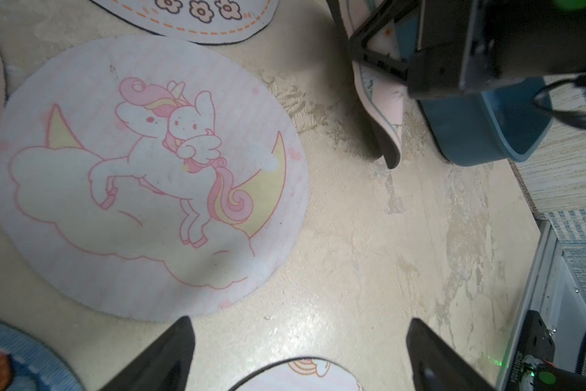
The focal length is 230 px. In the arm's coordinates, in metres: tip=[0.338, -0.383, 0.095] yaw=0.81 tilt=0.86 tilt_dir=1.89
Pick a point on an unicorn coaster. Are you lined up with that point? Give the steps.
Unicorn coaster: pixel (148, 177)
Spot straight below the gripper: (255, 305)
Error right in the picture ~ -0.072 m
Error up in the picture ~ 0.072 m
Picture right, in the arm's axes = (cos(yaw), sin(yaw)) = (cos(0.81), sin(0.81)) = (0.689, 0.724)
Picture up, in the arm's axes = (-sin(yaw), cos(yaw)) = (-0.724, 0.689)
Move = error right * picture right + error up * picture up = -0.072 * (0.689, 0.724) + 0.072 * (-0.724, 0.689) = (-0.102, -0.003) m
Target = tip + move = (0.338, -0.383) + (-0.102, -0.003) = (0.236, -0.386) m
Distance to move = sqrt((-0.102)**2 + (-0.003)**2) = 0.102 m
Lined up (within 0.02 m)? 0.102 >= 0.02, so no
